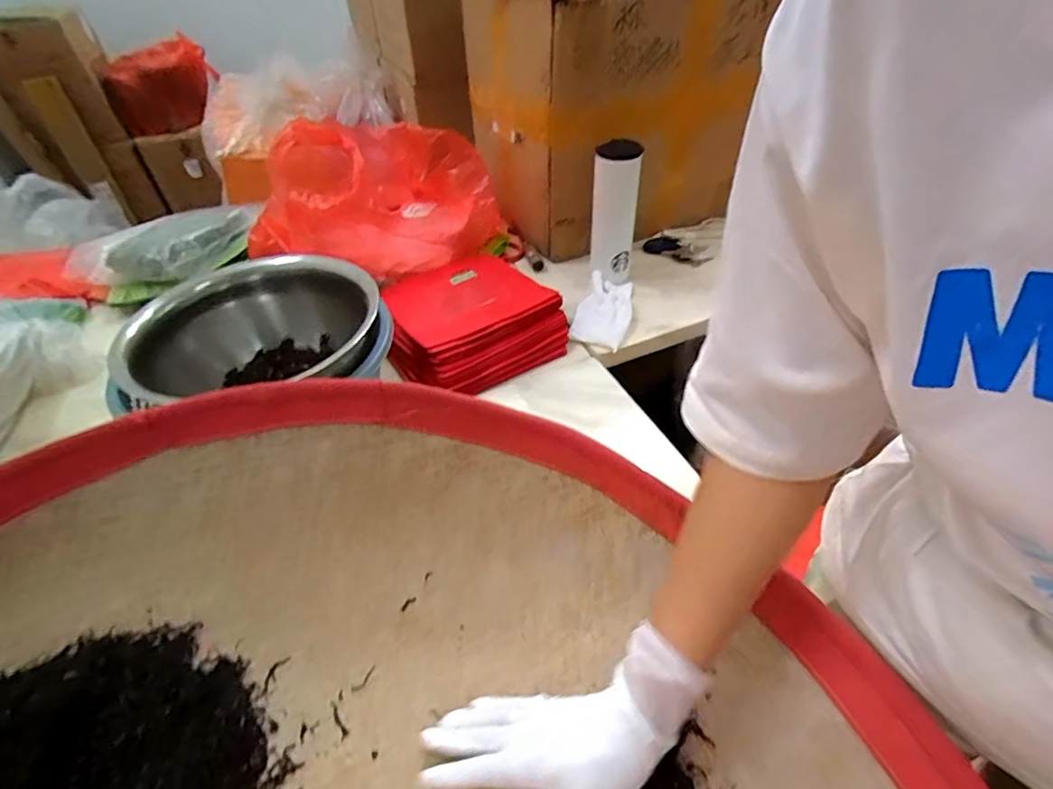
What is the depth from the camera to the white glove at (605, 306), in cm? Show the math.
Edge pixels: (600, 271), (575, 340)
True size across the line of sight: about 11.7 cm
Size in pixels = sqrt((600 - 575)^2 + (340 - 271)^2) = 73 px
Focal length: about 510 px
Depth = focal length * true size / size in pixels = 510 * 11.7 / 73 = 81.7 cm
